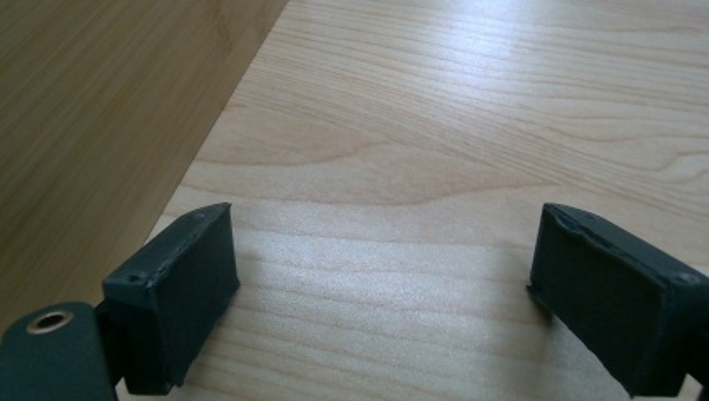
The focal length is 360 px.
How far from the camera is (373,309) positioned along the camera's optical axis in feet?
0.319

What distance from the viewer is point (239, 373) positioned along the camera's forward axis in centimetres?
9.0

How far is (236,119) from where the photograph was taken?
0.424 ft

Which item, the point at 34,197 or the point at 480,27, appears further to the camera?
the point at 480,27

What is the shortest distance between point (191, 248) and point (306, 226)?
1.73 inches

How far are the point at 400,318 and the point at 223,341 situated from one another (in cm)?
4.6

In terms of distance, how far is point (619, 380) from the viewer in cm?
6.4

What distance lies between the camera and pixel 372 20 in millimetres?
155

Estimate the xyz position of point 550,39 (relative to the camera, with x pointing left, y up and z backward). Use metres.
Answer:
(-0.082, 0.067, -0.150)

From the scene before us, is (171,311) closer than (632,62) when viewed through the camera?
Yes

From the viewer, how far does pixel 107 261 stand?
0.308 ft

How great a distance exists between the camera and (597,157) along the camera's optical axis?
12.1 cm

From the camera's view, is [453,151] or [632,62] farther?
[632,62]

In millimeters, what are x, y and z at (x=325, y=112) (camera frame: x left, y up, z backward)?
(10, 31, -130)

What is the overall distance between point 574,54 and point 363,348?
14.0cm

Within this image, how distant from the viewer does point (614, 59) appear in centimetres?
14.4

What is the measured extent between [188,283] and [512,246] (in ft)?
0.283

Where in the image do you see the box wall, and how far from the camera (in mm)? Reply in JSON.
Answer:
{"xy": [107, 117], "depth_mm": 88}
